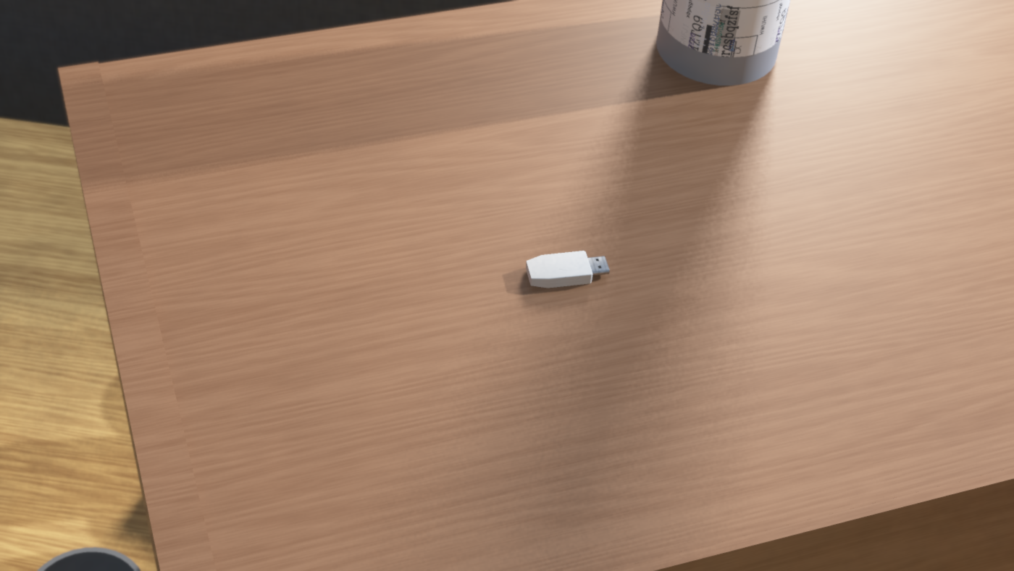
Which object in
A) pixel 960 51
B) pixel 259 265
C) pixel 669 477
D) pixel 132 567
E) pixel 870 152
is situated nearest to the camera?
pixel 669 477

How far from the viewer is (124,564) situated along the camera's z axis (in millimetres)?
867

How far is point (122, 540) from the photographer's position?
100.1 centimetres

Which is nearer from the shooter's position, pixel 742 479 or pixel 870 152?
pixel 742 479

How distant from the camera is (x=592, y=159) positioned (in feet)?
1.98

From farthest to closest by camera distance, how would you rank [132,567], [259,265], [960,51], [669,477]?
[132,567], [960,51], [259,265], [669,477]

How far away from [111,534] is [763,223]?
58.1cm

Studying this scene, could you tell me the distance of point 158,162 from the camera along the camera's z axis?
589mm

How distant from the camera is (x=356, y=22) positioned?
130.5cm

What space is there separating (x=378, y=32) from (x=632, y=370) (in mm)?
208

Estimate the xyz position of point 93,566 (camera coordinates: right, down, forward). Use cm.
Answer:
(-23.6, 16.0, 87.7)

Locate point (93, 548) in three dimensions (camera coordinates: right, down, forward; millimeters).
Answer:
(-234, 149, 870)

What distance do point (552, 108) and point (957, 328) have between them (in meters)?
0.18

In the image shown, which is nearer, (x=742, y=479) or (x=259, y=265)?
(x=742, y=479)

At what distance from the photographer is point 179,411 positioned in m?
0.51

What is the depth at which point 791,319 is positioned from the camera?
550 millimetres

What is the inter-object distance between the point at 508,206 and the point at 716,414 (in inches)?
4.75

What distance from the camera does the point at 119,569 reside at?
0.87 m

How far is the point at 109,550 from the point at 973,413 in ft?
1.73

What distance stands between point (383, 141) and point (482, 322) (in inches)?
4.02

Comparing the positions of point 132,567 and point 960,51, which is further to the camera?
point 132,567

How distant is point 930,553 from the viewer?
1.726 ft

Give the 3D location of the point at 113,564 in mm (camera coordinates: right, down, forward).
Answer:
(-224, 158, 873)
